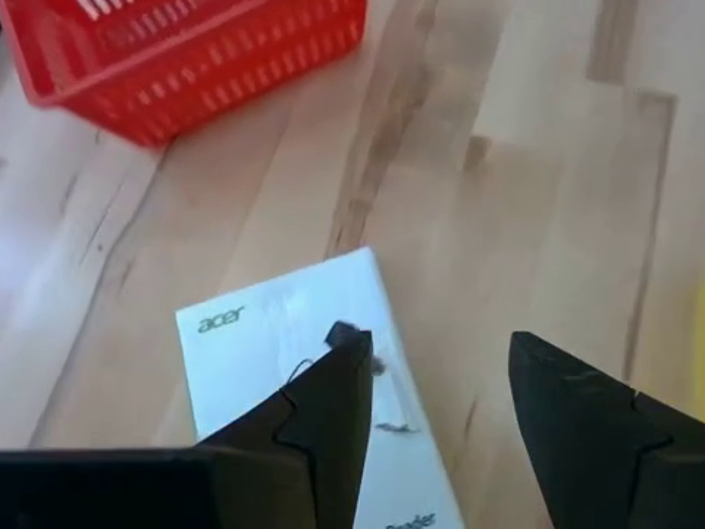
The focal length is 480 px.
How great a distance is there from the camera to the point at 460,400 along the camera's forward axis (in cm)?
18.3

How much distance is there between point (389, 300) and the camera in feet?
0.66

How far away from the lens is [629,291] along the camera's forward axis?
0.607ft

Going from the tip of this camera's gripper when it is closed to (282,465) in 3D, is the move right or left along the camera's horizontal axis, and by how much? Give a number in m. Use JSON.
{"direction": "left", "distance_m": 0.028}

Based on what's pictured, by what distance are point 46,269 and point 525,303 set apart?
21.8 centimetres

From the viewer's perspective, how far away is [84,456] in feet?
0.12

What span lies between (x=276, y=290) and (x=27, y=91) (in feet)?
0.39

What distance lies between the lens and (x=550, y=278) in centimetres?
19.2

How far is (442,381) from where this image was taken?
0.19 meters

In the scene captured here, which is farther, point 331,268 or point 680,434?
point 331,268

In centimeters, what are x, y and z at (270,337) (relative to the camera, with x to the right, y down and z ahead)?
(-3.1, 2.8, 18.8)

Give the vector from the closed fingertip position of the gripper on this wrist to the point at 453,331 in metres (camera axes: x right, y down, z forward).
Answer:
(0.021, 0.007, 0.085)

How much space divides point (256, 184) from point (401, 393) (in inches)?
4.72

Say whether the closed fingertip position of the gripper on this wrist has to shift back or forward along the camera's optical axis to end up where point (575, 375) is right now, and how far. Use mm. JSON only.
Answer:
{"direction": "back", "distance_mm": 30}

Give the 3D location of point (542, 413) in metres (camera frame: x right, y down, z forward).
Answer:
(0.035, 0.027, 0.083)

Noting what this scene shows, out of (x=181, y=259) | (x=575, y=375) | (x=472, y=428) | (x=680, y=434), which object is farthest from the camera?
(x=181, y=259)

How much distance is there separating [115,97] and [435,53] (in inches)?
5.79

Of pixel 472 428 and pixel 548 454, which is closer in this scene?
pixel 548 454

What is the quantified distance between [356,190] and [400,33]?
0.09m

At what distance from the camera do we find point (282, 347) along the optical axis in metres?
0.19

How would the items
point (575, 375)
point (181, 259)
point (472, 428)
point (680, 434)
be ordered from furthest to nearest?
point (181, 259) → point (472, 428) → point (575, 375) → point (680, 434)

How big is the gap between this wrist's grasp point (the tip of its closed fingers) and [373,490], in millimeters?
82

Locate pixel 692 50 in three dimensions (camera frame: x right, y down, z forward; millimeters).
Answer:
(165, -104, 215)

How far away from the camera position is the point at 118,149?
9.81 inches

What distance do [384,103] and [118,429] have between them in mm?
186

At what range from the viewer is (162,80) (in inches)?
8.05

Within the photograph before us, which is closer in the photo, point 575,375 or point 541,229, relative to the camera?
point 575,375
